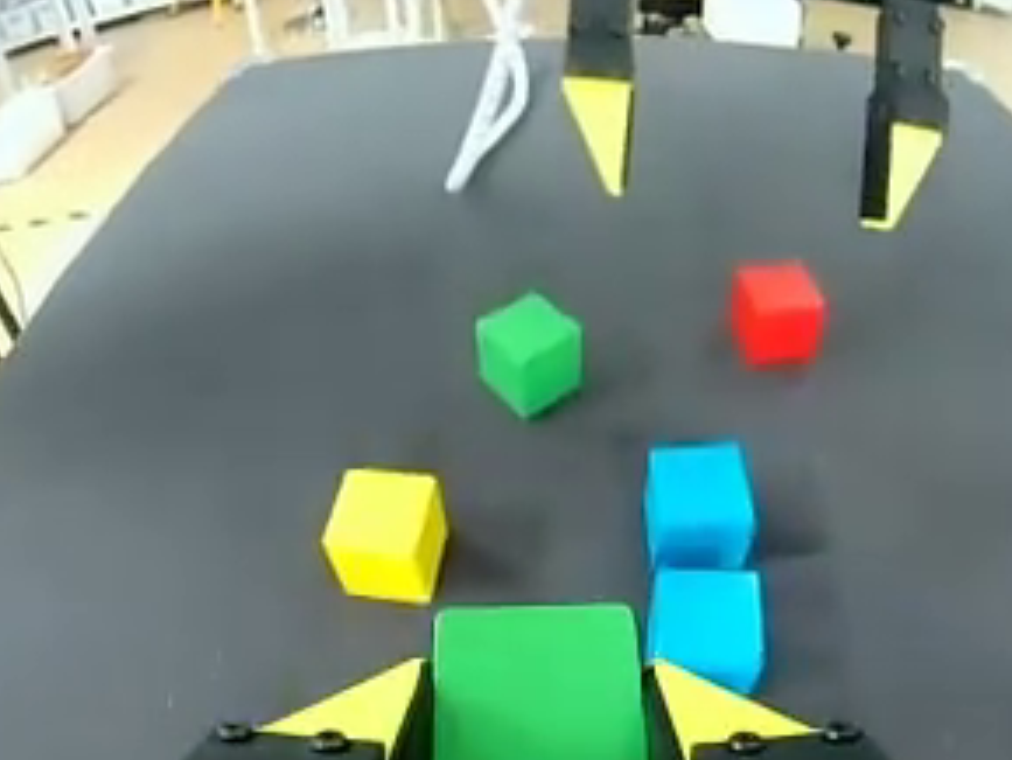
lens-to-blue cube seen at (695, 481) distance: 22.8 cm
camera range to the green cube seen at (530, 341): 27.4 cm
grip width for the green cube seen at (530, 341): 3.9 cm
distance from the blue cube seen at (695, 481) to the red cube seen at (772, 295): 10.3 cm
